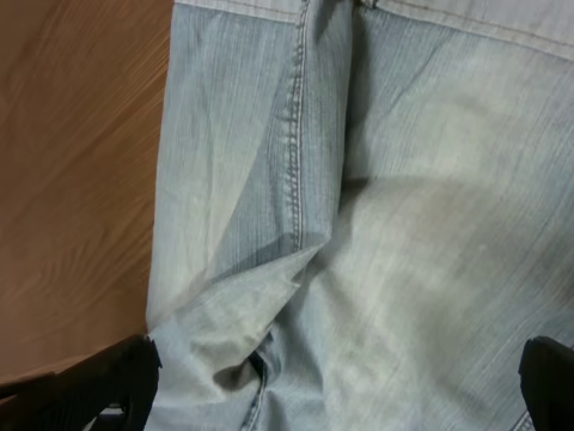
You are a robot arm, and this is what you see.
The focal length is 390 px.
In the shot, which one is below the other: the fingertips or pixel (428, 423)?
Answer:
Pixel (428, 423)
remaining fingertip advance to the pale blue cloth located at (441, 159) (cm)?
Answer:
14.4 centimetres
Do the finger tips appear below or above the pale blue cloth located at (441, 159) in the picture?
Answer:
Below
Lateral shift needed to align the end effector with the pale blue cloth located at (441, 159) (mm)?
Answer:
Right by 58 millimetres
